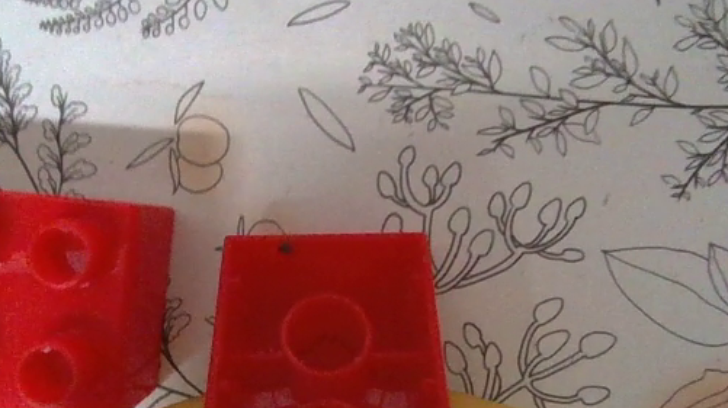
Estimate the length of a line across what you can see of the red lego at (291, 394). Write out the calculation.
Real size ≈ 3.1 cm
Edges: (207, 394), (446, 394)
Size in the image = 446 − 207 = 239 px
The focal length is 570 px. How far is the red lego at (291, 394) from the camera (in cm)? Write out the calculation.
Distance = focal length × real size ÷ size in the image = 570 × 3.1 ÷ 239 = 7.4 cm
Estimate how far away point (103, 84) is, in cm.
9.9
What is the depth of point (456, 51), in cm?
9.7
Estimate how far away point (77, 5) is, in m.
0.100
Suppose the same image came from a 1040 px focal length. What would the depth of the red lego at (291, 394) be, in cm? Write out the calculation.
Distance = focal length × real size ÷ size in the image = 1040 × 3.1 ÷ 239 = 13.5 cm
